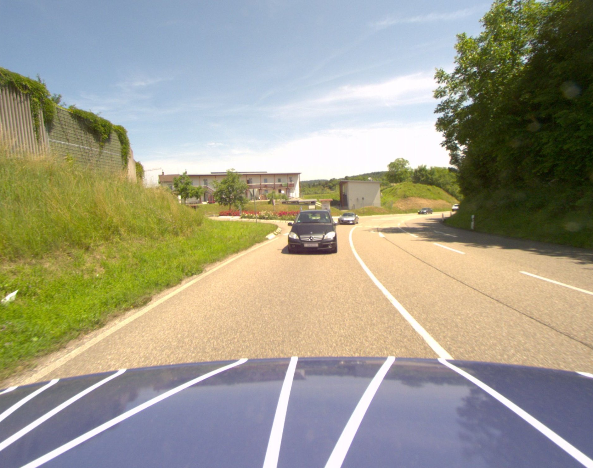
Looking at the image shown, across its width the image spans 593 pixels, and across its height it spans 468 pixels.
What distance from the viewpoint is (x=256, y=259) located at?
32.9 ft

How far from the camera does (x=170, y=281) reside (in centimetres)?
654

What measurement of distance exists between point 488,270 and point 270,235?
10958 millimetres

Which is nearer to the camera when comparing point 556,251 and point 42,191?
point 42,191

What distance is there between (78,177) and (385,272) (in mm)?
11118

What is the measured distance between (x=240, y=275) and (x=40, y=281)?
3961 mm

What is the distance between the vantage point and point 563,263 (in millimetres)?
9785

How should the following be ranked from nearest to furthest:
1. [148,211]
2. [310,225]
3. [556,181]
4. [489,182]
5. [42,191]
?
[42,191] < [148,211] < [310,225] < [556,181] < [489,182]

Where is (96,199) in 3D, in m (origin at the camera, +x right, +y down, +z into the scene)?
(-6.41, -1.11, 9.06)

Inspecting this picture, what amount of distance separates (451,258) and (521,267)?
2.26 meters

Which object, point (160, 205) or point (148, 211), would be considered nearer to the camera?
point (148, 211)

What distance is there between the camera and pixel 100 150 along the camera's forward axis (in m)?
14.1

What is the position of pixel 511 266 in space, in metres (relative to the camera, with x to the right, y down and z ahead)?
(7.08, 1.04, 9.61)

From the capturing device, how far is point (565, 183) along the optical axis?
1388 cm

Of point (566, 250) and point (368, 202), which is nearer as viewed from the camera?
point (566, 250)

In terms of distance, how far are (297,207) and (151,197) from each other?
35629 millimetres

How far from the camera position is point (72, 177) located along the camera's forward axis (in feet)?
32.6

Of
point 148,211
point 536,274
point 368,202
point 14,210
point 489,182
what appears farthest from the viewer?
point 368,202

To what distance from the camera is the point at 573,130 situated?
12909 mm

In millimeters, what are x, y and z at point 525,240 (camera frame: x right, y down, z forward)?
(11649, 319, 14711)

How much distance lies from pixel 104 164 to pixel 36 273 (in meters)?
11.2

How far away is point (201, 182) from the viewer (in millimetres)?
65069

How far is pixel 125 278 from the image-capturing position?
684 centimetres
